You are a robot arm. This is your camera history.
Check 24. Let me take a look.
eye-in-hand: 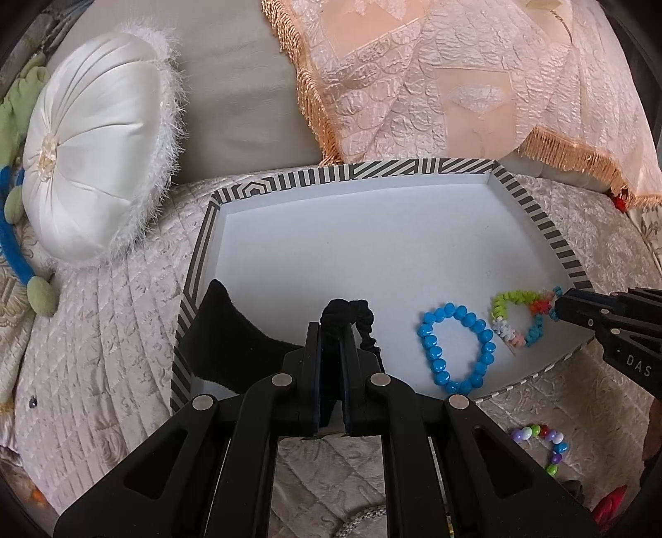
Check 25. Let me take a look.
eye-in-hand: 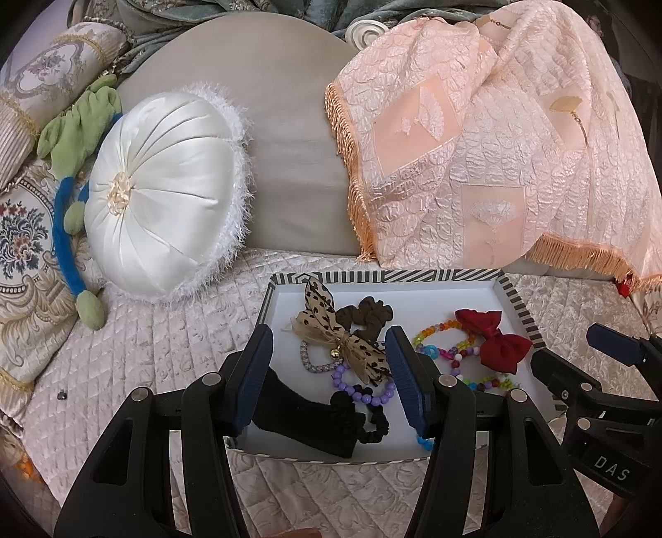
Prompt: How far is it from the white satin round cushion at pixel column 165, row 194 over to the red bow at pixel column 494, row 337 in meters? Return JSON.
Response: {"value_m": 0.446}

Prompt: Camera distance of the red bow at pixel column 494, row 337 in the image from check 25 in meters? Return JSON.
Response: {"value_m": 0.232}

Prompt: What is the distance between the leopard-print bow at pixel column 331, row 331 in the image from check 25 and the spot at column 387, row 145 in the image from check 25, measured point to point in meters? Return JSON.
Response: {"value_m": 0.240}

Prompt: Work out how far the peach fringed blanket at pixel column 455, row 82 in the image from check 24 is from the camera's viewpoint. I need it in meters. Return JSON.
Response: {"value_m": 0.213}

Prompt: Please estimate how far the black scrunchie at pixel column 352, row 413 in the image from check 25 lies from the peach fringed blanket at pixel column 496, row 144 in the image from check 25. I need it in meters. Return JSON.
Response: {"value_m": 0.381}

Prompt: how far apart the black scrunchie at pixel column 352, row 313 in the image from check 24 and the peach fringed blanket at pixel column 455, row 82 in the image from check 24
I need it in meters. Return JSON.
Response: {"value_m": 0.291}

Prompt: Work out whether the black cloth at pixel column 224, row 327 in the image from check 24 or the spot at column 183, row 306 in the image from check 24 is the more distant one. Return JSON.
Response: {"value": "spot at column 183, row 306 in the image from check 24"}

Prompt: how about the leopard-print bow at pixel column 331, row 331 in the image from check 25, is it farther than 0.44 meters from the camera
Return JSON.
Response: {"value": false}

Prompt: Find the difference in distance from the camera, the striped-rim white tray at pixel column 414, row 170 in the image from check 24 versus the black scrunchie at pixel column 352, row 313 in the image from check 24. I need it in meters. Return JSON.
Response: {"value_m": 0.100}

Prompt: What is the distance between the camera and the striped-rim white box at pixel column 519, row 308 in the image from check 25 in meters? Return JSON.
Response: {"value_m": 0.259}

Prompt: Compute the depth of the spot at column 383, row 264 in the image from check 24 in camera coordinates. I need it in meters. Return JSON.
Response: {"value_m": 0.204}

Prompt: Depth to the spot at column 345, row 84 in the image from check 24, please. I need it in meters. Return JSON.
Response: {"value_m": 0.230}

